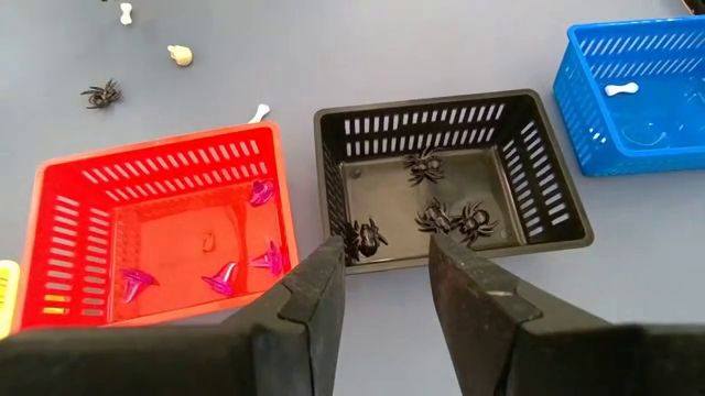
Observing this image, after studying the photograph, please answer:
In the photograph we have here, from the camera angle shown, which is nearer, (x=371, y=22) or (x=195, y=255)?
(x=195, y=255)

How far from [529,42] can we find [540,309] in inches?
13.53

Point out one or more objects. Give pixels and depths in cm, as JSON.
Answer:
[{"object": "red tray", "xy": [66, 220], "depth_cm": 22.9}, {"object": "black spider", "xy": [101, 94], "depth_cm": 31.1}, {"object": "blue tray", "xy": [651, 66], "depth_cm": 29.7}, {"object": "black tray", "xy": [556, 165], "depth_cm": 22.6}]

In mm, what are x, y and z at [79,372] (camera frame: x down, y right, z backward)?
(17, -27, -35)

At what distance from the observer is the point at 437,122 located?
10.14 inches

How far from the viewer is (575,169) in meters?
0.280

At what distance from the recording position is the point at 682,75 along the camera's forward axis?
0.307 meters

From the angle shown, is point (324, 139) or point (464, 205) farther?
point (464, 205)

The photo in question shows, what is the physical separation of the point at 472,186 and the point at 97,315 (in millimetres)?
278

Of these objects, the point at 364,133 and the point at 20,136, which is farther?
the point at 20,136

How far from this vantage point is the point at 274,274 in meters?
0.249

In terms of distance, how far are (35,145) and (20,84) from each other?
0.246 ft

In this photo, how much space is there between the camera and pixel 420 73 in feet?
1.044

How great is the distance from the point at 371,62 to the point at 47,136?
0.286 m

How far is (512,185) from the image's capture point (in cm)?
26.7

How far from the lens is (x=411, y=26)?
0.341 metres

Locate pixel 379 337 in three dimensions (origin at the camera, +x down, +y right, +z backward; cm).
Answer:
(9.1, 1.9, -23.6)

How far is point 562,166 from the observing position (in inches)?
8.78
